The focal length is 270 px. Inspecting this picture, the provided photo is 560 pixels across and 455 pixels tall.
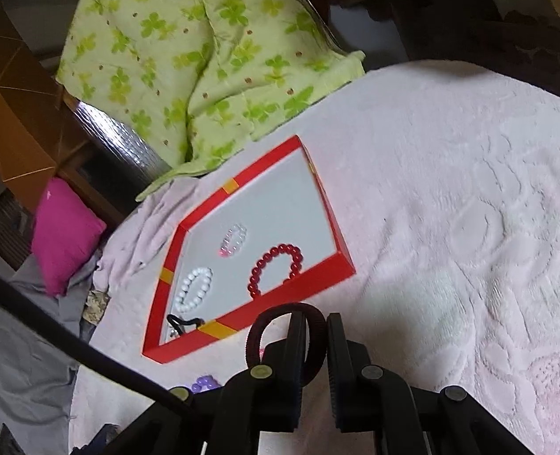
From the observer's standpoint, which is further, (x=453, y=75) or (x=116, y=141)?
(x=116, y=141)

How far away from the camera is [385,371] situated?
0.231 feet

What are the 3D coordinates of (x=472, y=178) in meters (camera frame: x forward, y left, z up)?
(0.190, -0.165, 0.047)

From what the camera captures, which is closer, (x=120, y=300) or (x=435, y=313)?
(x=435, y=313)

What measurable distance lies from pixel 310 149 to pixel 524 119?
0.31 meters

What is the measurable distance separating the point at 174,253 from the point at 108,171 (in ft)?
2.93

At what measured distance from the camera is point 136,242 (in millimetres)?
648

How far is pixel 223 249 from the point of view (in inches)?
13.62

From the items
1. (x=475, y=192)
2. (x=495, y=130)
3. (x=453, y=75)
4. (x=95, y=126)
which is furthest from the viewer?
(x=95, y=126)

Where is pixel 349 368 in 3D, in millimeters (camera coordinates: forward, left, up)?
(75, -21, -45)

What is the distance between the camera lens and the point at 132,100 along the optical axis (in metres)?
0.83

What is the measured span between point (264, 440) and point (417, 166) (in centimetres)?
28.0

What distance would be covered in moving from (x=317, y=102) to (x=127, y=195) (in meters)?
0.92

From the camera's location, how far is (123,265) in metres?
0.67

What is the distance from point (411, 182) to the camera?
23.4 centimetres

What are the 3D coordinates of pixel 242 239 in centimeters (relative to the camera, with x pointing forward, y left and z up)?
(33.2, 4.6, -1.4)

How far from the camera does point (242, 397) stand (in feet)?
0.21

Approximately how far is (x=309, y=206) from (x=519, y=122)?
10.27 inches

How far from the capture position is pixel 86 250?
786mm

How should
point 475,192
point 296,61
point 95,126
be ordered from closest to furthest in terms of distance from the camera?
point 475,192 → point 296,61 → point 95,126

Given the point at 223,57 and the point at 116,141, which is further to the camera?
the point at 116,141

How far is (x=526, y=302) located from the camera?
105 millimetres

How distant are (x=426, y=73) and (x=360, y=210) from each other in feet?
1.13
